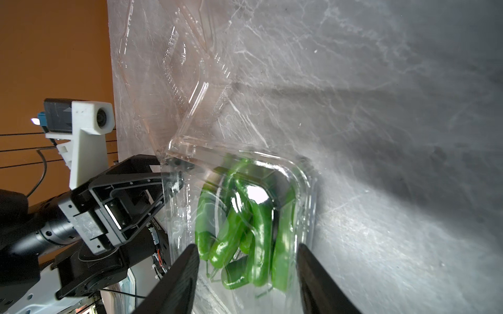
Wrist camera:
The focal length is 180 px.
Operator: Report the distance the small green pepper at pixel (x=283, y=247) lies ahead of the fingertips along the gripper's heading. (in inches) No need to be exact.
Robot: 1
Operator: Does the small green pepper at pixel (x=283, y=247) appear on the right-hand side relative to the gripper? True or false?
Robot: True
